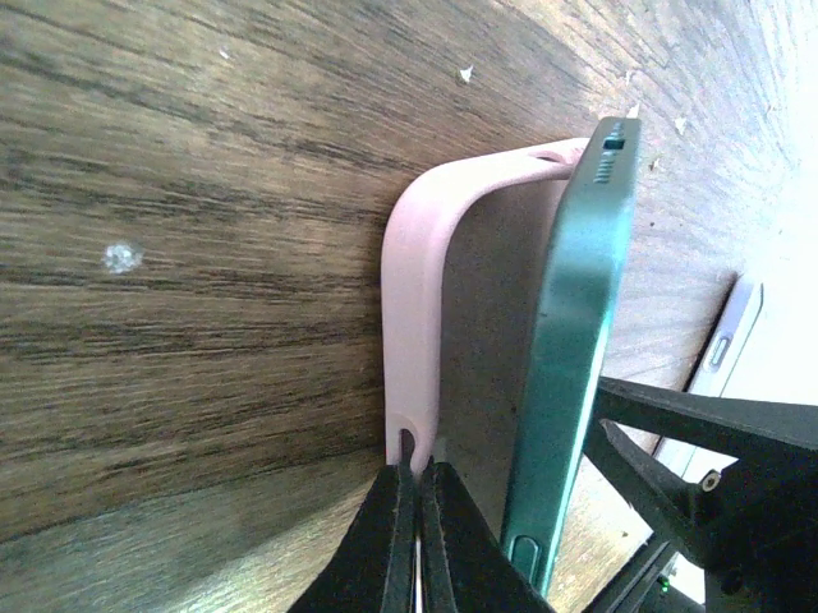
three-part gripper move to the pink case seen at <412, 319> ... 1 millimetre left, then 38 millimetres up, then 2 millimetres back
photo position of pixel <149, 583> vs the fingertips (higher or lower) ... Lower
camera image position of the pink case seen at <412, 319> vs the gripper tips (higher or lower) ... Higher
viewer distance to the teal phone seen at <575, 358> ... 60 millimetres
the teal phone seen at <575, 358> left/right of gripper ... Right
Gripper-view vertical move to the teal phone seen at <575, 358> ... Up
